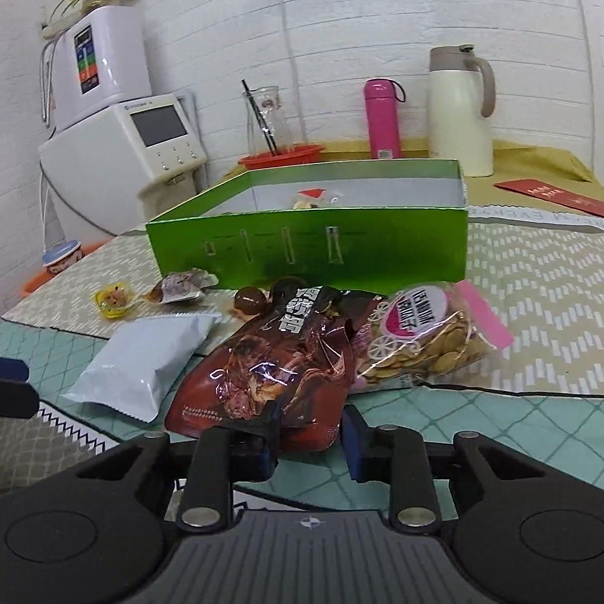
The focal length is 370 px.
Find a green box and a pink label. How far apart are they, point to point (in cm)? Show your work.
Green box: at (393, 232), depth ~ 23.8 cm
Pink label: at (418, 310), depth ~ 19.2 cm
Difference in the image plane ~ 5.4 cm
Depth difference = 23.8 - 19.2 = 4.6 cm
Straight-line distance = sqrt(difference in the image plane**2 + depth difference**2) = sqrt(5.4**2 + 4.6**2) = 7.1 cm
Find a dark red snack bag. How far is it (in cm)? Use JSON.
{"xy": [291, 354], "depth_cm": 17.5}
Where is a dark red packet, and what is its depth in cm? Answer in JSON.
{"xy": [532, 187], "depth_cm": 49.1}
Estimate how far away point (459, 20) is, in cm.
52.0
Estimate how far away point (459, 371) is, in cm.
19.2
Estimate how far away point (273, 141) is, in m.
0.686
